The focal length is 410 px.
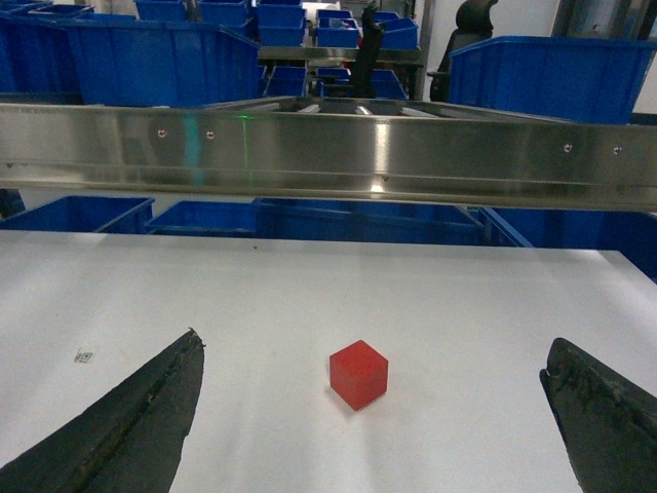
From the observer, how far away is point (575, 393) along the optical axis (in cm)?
8.8

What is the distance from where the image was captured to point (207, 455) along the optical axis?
0.298 m

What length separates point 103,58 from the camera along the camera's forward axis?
889mm

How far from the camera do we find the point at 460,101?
1.156m

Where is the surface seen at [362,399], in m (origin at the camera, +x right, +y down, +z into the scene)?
(0.019, 0.113, 0.331)

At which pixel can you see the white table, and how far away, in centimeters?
[463,299], 47.5 centimeters

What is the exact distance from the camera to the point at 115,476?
67 mm

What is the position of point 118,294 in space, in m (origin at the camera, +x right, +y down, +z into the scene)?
(-0.246, 0.041, 0.460)

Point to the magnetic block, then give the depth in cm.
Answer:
(357,375), 32.1 cm

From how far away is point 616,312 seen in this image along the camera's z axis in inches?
18.42

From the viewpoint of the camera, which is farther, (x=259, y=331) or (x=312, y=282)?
(x=312, y=282)

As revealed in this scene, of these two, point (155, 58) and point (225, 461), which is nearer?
point (225, 461)

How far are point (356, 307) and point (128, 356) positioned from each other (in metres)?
0.228

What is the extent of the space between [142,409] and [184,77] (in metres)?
0.986

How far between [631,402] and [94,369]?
15.80 inches

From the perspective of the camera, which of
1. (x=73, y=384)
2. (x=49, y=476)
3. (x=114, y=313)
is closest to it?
(x=49, y=476)

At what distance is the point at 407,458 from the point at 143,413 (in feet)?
0.887

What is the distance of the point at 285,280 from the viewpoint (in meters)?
0.489

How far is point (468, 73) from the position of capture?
42.61 inches
